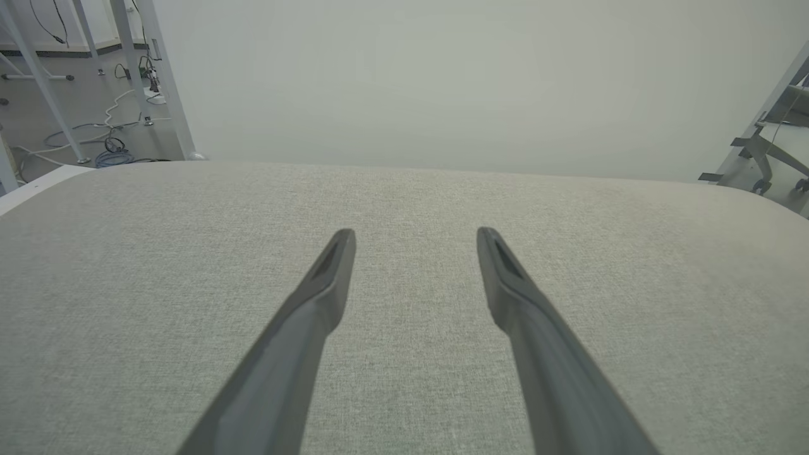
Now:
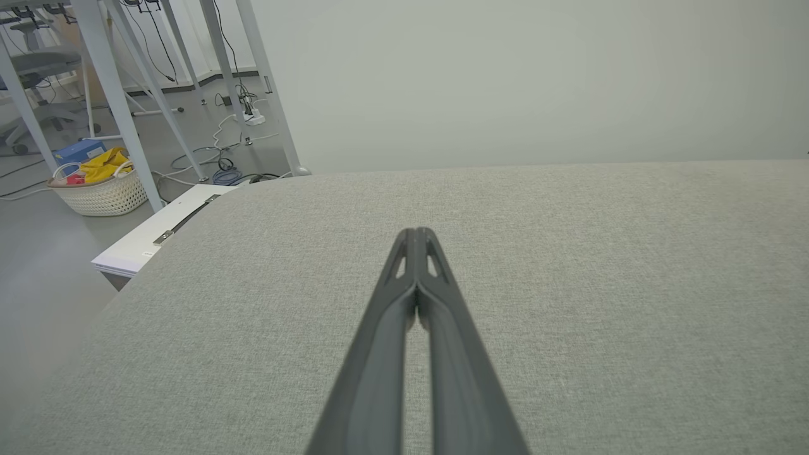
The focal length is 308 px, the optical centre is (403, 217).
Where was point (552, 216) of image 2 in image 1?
[464, 224]
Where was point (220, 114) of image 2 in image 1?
[120, 88]
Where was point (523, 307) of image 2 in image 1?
[419, 334]
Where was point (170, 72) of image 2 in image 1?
[60, 33]
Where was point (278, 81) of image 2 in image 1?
[169, 47]
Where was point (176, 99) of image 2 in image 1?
[66, 65]
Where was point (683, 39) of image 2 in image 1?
[599, 61]
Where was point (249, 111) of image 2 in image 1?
[154, 87]
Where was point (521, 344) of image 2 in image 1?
[411, 384]
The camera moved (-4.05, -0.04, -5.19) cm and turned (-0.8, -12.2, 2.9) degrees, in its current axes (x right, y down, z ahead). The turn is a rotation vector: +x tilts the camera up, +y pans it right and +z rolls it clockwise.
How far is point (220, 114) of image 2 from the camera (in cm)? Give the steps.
In image 1: (120, 88)
Lens distortion: too large to triangulate
Depth ≈ 200.0 cm
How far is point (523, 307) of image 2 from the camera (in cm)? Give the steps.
In image 1: (419, 334)
Lens distortion: small
Corrected for the turn = (419, 334) rotated by (0.8, 12.2, -2.9) degrees = (492, 331)
Shift in x = 492 - 523 = -31 px
Pixels from centre = 492 - 403 = 89 px
Depth = (focal length * move right - pixels from centre * move ahead) / shift = (308 * (-4.05) - 89 * (-5.19)) / (-31) = (-1247.4 - (-461.91)) / (-31) = -785.49 / (-31) = 25.3 cm
